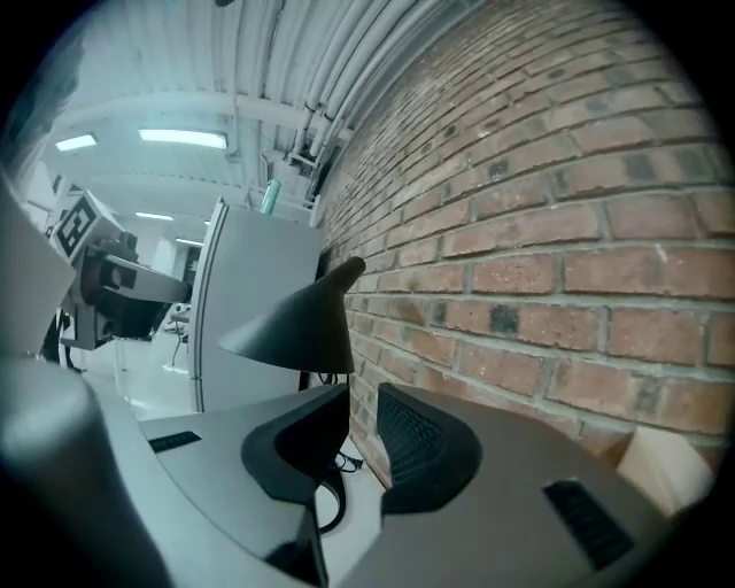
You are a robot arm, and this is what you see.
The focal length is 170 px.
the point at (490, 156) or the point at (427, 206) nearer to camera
the point at (490, 156)
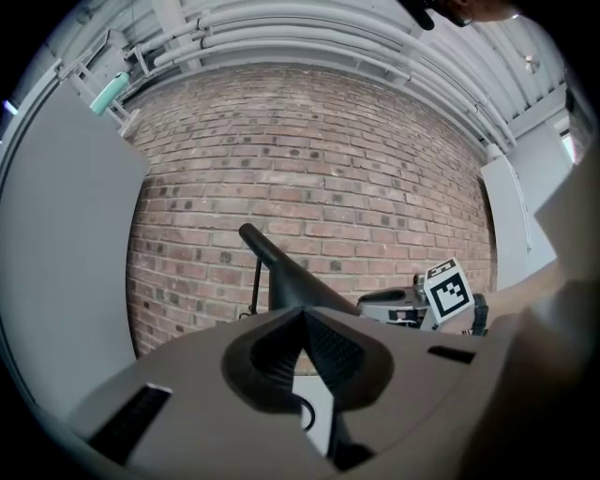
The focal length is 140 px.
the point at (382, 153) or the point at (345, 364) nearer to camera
the point at (345, 364)
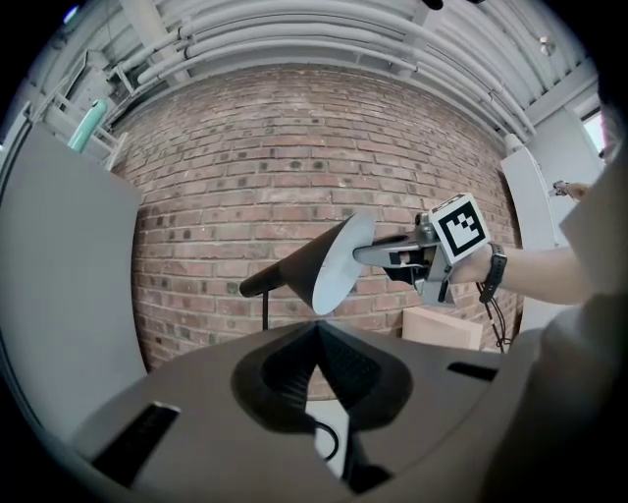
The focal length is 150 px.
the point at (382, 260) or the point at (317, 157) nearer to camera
the point at (382, 260)
